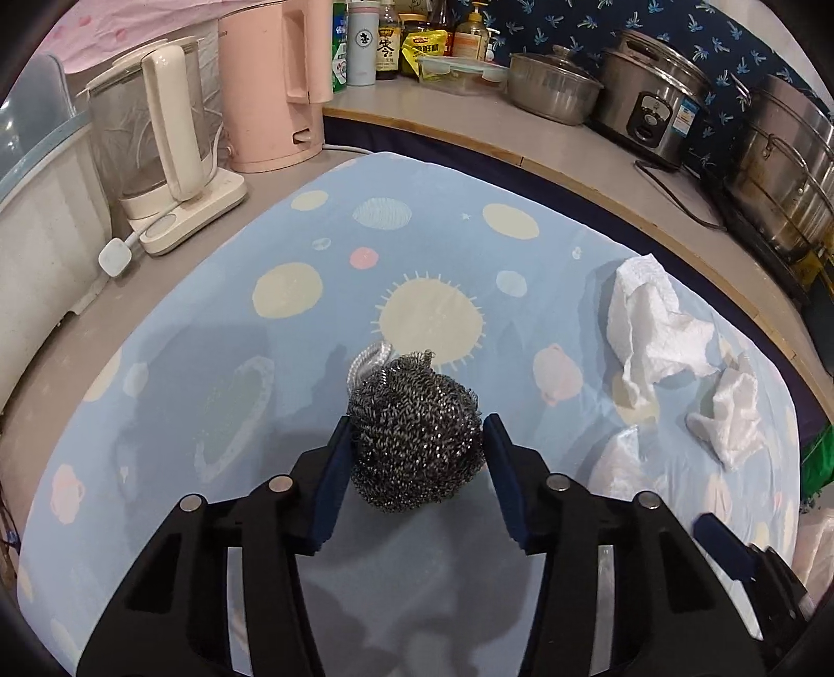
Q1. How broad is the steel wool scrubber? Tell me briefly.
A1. Probably around 0.046 m.

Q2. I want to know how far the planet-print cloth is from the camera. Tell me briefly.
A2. Somewhere near 0.158 m.

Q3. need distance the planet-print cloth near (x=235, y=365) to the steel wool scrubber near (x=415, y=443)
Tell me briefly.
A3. That's roughly 0.118 m.

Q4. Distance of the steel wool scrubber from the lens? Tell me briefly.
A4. Its depth is about 0.100 m.

